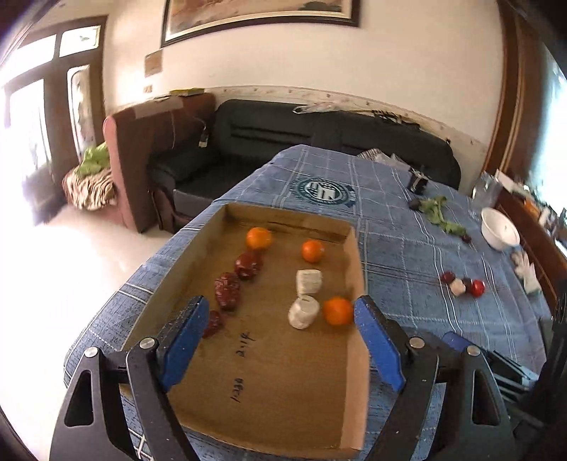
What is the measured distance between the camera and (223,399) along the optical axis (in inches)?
5.80

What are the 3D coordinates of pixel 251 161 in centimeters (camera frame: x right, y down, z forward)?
(-21.4, -53.7, 146.0)

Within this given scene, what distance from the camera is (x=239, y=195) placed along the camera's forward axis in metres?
0.42

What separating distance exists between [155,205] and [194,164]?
421 millimetres

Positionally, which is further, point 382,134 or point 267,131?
point 267,131

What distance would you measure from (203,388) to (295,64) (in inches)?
72.03

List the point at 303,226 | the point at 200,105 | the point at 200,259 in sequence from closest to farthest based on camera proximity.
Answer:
the point at 200,259, the point at 303,226, the point at 200,105

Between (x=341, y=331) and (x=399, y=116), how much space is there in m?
1.59

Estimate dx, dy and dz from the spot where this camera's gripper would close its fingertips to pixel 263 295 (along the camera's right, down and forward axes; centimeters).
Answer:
(-2.2, 3.1, 11.4)

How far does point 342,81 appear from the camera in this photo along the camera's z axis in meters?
1.24

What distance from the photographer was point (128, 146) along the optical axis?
1.01m

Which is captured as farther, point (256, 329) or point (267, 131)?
point (267, 131)

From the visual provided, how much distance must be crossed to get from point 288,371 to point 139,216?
62.05 inches

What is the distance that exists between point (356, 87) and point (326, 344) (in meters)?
1.65

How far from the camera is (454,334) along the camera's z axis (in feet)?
0.48

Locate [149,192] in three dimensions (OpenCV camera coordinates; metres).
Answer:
(-0.946, -0.323, 1.319)

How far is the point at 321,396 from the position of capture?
6.20 inches

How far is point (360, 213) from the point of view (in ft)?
1.39

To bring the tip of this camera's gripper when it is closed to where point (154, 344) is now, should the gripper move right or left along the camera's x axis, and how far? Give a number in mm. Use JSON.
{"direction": "left", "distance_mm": 53}

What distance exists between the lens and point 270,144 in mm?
1404

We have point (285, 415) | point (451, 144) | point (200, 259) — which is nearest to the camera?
point (285, 415)

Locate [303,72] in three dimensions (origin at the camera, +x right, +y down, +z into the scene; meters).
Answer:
(0.157, -1.246, 1.285)

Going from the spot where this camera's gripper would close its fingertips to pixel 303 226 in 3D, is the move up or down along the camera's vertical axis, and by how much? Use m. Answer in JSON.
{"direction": "up", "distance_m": 0.053}

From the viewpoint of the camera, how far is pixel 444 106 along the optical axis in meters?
1.03

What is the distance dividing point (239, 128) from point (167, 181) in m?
0.65

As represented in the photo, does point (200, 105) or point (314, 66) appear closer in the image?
point (314, 66)

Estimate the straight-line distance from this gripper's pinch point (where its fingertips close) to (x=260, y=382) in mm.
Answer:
103
